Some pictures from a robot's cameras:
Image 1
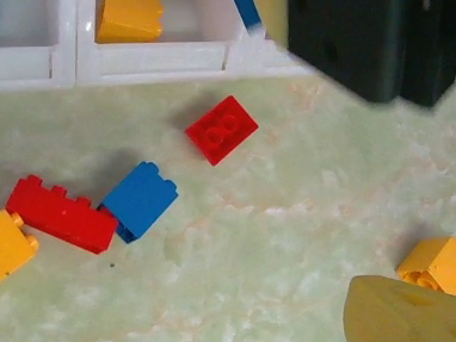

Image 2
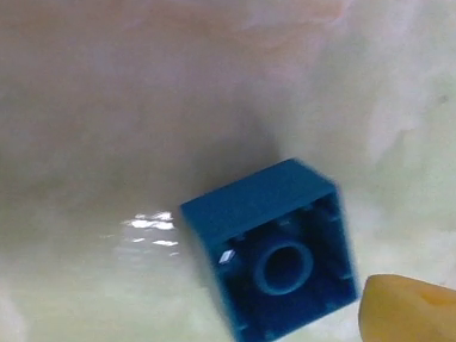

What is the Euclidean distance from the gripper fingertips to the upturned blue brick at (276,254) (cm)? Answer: The gap is 3 cm.
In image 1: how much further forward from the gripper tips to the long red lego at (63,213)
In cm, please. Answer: About 14 cm, forward only.
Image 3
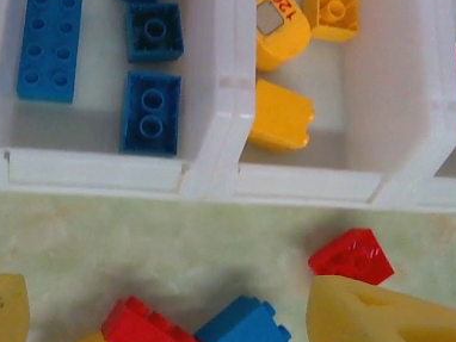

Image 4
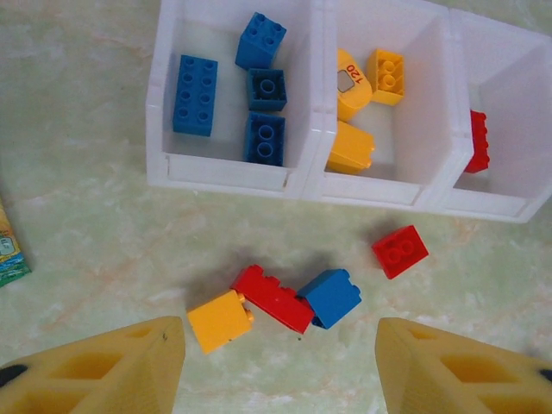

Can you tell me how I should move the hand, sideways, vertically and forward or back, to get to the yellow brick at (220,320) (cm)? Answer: I'd say 4 cm left, 12 cm down and 10 cm forward.
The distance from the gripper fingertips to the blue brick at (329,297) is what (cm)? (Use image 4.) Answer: Distance is 18 cm.
